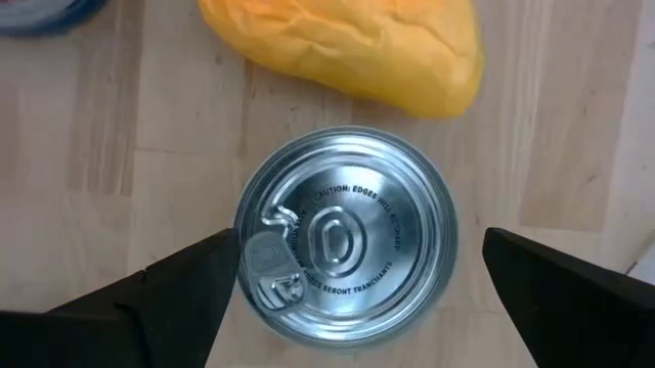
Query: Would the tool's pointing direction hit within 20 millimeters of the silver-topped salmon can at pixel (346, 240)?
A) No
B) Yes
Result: B
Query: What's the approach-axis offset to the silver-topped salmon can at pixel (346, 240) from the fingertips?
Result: 13 millimeters
